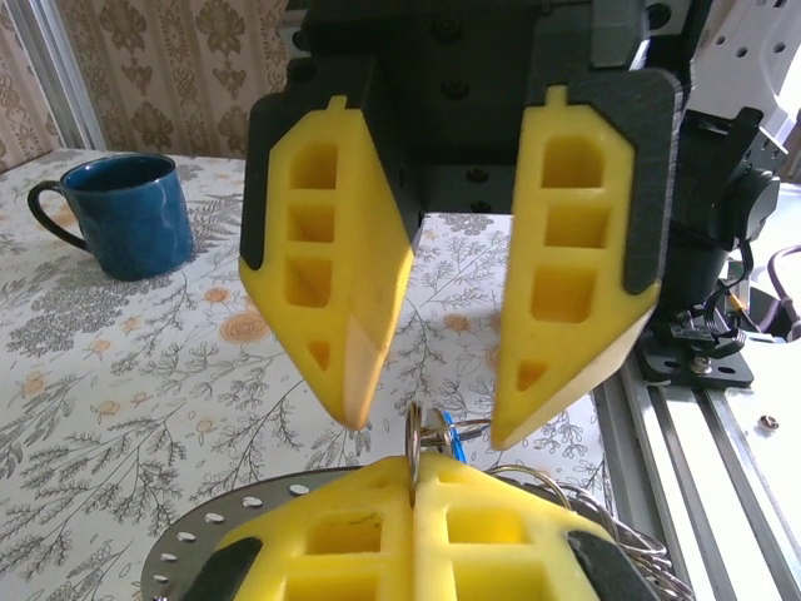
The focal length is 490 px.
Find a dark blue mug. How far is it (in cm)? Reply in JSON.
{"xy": [127, 200], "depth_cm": 37.9}
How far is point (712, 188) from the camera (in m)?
0.30
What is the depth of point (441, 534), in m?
0.06
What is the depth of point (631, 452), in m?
0.29
